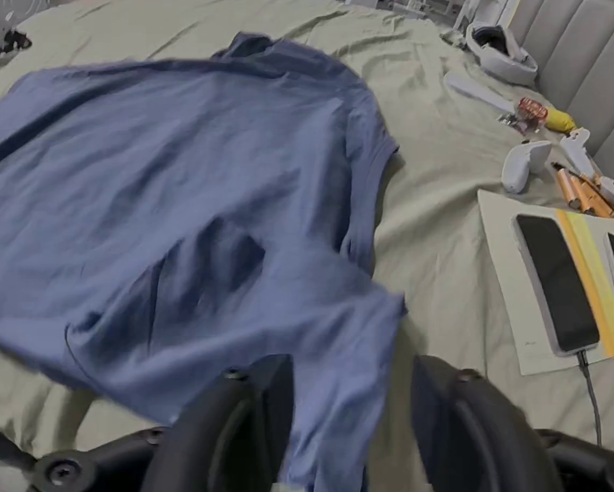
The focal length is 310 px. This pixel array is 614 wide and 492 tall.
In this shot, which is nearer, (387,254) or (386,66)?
(387,254)

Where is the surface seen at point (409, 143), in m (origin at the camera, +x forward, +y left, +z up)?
(0.350, -0.124, 0.128)

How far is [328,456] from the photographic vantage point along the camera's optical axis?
14.1cm

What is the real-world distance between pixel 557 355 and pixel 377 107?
14.09 inches

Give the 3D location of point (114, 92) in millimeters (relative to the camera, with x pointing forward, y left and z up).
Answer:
(347, 280, 207)

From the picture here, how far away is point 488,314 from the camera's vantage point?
0.753 ft

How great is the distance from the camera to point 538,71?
569mm

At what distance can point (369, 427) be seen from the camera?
0.486 feet

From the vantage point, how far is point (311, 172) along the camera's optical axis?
0.281 metres

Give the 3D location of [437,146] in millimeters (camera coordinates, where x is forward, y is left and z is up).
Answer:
(355, -165, 128)

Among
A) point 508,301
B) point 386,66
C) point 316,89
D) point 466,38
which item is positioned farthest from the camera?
point 466,38

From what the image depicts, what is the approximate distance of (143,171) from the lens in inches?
10.79

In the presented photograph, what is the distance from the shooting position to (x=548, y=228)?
284 millimetres

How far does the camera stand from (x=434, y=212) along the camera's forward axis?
0.942 ft

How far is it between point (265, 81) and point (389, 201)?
252 millimetres

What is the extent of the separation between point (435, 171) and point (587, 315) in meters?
0.242

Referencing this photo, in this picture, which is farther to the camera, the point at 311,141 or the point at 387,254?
the point at 311,141

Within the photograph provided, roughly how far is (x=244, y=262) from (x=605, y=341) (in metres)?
0.373

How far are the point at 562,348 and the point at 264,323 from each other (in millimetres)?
266

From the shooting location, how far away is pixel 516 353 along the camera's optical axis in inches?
8.30

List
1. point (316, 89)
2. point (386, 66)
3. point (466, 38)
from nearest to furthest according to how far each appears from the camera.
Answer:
point (316, 89)
point (386, 66)
point (466, 38)

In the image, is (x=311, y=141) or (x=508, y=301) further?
(x=311, y=141)

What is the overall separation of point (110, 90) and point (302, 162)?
315 mm
